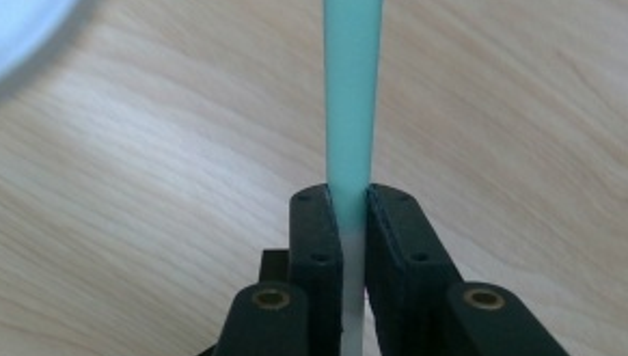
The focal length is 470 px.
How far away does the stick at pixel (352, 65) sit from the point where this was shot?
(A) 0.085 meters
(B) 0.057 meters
A

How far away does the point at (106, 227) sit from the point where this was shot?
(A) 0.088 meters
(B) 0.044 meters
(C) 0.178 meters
C

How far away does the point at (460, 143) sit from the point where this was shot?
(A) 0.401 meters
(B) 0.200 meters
B

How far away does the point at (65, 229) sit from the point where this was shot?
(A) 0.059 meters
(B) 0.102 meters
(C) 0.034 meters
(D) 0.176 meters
D

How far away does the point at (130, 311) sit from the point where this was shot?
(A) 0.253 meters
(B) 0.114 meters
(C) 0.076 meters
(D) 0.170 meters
D

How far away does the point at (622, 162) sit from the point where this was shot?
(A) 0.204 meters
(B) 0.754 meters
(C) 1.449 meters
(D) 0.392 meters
A

